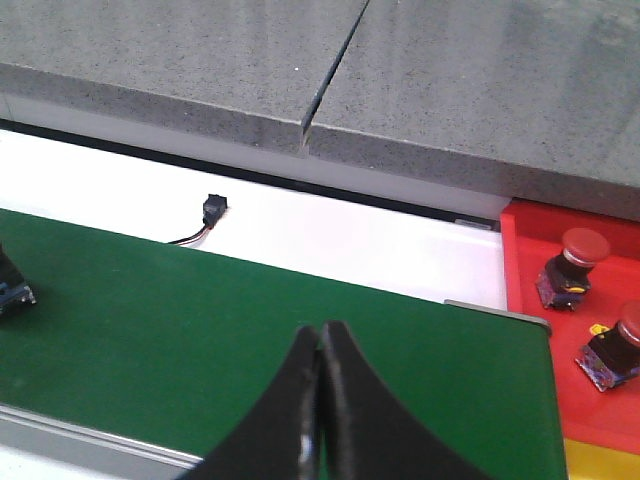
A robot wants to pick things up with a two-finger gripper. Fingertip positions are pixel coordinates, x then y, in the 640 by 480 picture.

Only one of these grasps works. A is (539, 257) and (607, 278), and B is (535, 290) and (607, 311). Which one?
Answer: A

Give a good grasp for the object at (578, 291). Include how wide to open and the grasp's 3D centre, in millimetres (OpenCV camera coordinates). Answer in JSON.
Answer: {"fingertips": [[539, 249], [606, 284]], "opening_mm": 59, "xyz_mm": [223, 33, 434]}

